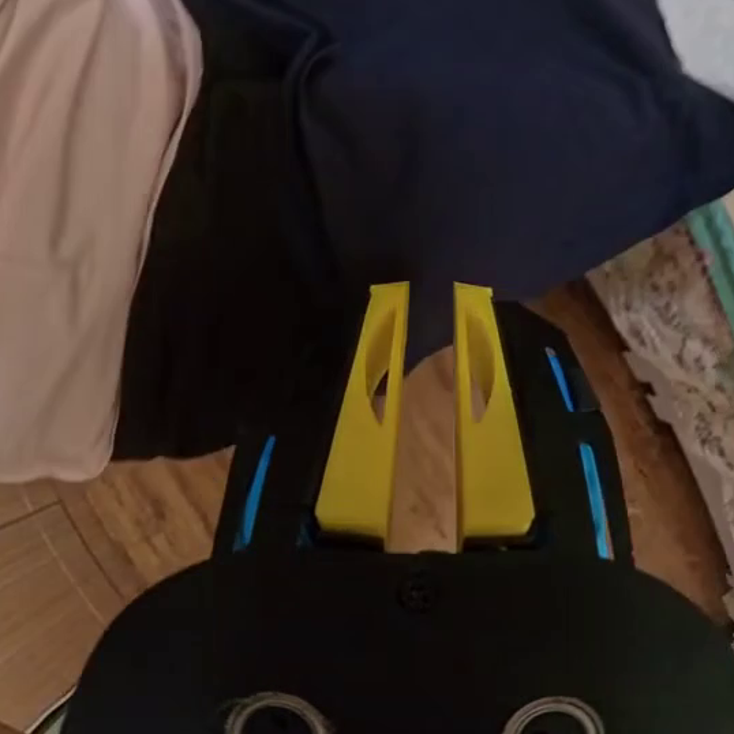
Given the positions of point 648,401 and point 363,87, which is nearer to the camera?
point 363,87

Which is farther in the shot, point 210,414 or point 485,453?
point 210,414

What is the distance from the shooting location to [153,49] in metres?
0.15

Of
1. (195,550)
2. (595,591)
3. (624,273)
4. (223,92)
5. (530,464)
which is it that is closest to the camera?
(595,591)

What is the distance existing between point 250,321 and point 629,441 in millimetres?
944

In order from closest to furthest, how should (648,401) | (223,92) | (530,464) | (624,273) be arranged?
(530,464), (223,92), (624,273), (648,401)

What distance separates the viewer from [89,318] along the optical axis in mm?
146

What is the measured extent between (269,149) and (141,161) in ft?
0.23

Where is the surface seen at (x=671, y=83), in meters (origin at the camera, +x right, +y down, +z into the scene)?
(0.261, -0.232, 0.197)

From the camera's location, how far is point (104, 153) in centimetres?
13.1

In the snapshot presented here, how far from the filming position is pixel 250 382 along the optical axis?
21.1cm

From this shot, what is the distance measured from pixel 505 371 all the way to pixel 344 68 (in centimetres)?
22.5

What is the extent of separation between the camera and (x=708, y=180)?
0.724 feet

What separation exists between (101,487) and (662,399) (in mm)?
1587

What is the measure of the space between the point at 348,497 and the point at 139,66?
0.725 ft

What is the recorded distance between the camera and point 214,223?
17.8 cm

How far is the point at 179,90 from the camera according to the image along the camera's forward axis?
0.17 meters

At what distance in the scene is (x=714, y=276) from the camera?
0.28 m

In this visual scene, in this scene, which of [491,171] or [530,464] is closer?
[530,464]

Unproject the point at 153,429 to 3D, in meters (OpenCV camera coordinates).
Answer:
(-0.125, 0.040, 0.210)

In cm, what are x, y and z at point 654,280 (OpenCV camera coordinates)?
(37.0, -9.8, 39.7)

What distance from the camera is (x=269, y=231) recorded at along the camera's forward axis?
0.19 meters

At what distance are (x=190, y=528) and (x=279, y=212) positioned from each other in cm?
113.0
